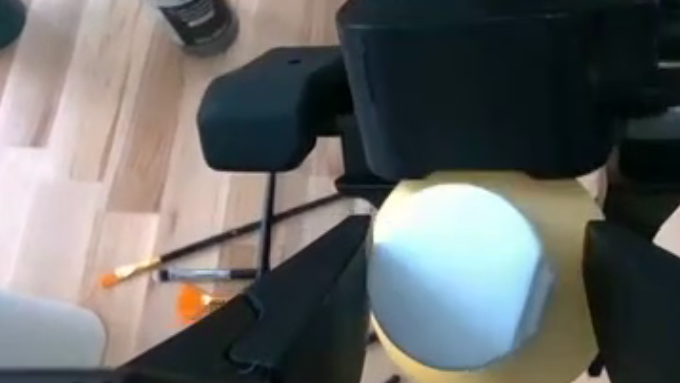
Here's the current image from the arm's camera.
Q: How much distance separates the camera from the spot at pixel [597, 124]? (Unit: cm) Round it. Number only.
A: 10
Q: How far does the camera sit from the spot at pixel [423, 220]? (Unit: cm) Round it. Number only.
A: 9
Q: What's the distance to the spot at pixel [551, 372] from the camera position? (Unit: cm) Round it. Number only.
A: 10
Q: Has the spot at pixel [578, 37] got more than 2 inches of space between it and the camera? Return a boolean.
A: true
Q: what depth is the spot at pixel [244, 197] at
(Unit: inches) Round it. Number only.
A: 17
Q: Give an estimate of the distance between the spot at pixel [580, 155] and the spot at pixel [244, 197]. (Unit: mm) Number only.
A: 347
